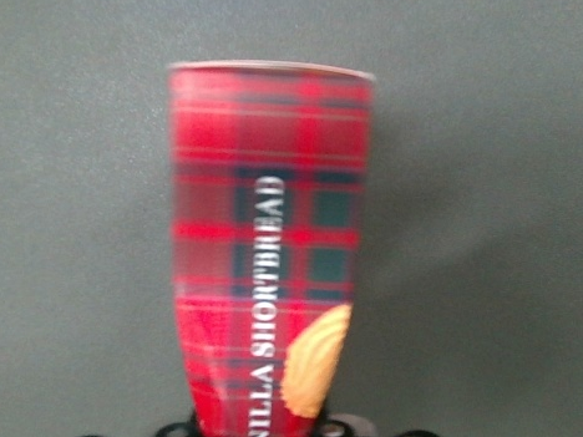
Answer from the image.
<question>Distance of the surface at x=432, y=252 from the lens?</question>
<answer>~20.8 cm.</answer>
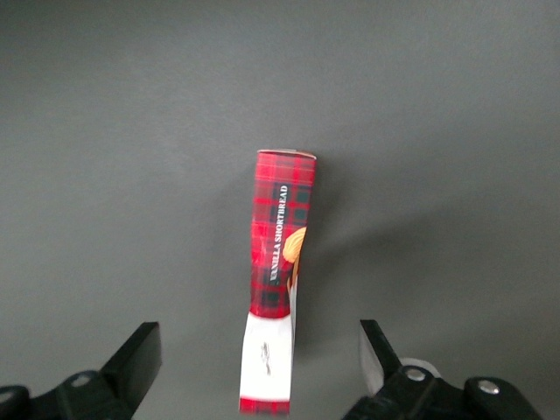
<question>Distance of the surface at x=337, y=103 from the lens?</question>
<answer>~32.5 cm.</answer>
